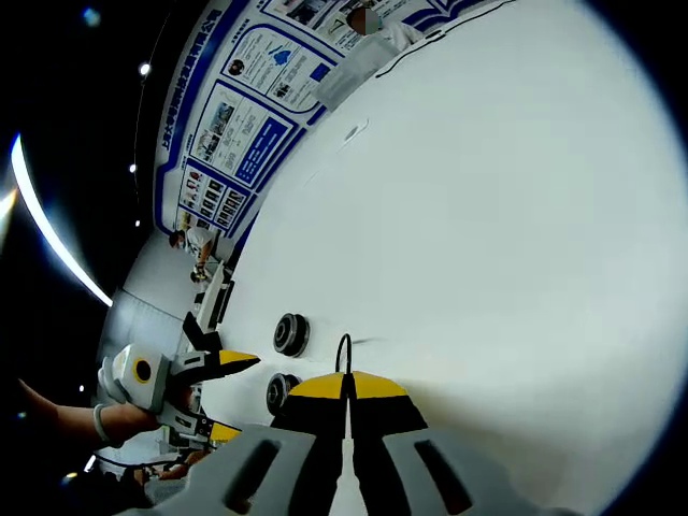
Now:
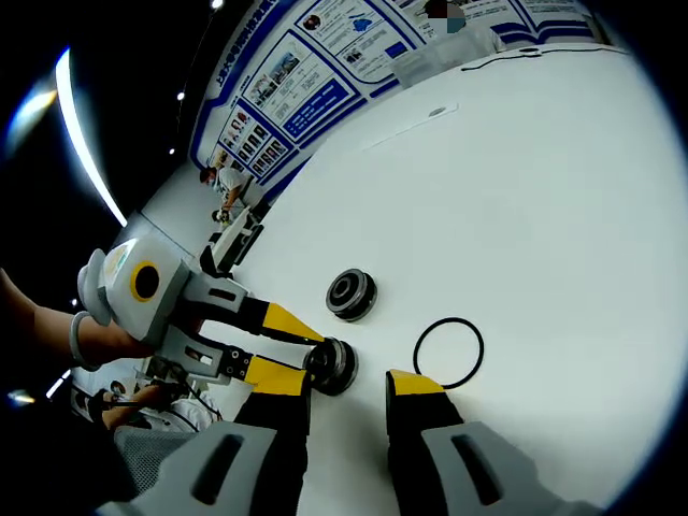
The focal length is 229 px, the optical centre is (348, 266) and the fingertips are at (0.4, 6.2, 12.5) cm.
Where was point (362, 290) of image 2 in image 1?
[294, 330]
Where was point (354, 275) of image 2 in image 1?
[287, 319]
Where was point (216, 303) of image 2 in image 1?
[191, 367]
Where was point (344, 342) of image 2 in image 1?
[290, 375]
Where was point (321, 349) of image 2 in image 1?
[274, 384]
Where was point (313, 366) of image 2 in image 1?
[270, 399]
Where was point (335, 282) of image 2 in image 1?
[277, 327]
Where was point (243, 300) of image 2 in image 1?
[204, 357]
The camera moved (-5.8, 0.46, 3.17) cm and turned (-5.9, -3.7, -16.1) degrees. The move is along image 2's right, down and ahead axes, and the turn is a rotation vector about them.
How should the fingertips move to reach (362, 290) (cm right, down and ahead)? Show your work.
Same point in image 1: (294, 330)
Lens distortion: small
With the camera's turn undone = (294, 330) rotated by (5.9, 3.7, 16.1) degrees = (298, 290)
Shift in x = 298 - 362 = -64 px
Pixels from centre = 298 - 348 = -50 px
Depth = (focal length * move right - pixels from centre * move ahead) / shift = (229 * (-5.8) - (-50) * 3.17) / (-64) = (-1328.2 - (-158.5)) / (-64) = -1169.7 / (-64) = 18.3 cm
Right of the camera = (x - centre x) * depth / focal length = (362 - 348) * 18.3 / 229 = 1.1 cm
Down from the camera = (y - centre y) * depth / focal length = (290 - 266) * 18.3 / 229 = 1.9 cm
Offset = (right, down, depth) - fingertips = (1.1, 1.9, 18.3) - (0.4, 6.2, 12.5) = (0.7, -4.3, 5.8) cm
Would the fingertips close on that exact spot? no
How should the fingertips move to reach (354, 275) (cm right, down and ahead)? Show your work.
Same point in image 1: (287, 319)
Lens distortion: small
With the camera's turn undone = (287, 319) rotated by (5.9, 3.7, 16.1) degrees = (295, 278)
Shift in x = 295 - 354 = -59 px
Pixels from centre = 295 - 348 = -53 px
Depth = (focal length * move right - pixels from centre * move ahead) / shift = (229 * (-5.8) - (-53) * 3.17) / (-59) = (-1328.2 - (-168.01)) / (-59) = -1160.19 / (-59) = 19.7 cm
Right of the camera = (x - centre x) * depth / focal length = (354 - 348) * 19.7 / 229 = 0.5 cm
Down from the camera = (y - centre y) * depth / focal length = (275 - 266) * 19.7 / 229 = 0.8 cm
Offset = (right, down, depth) - fingertips = (0.5, 0.8, 19.7) - (0.4, 6.2, 12.5) = (0.1, -5.4, 7.2) cm
Would the fingertips close on that exact spot? no
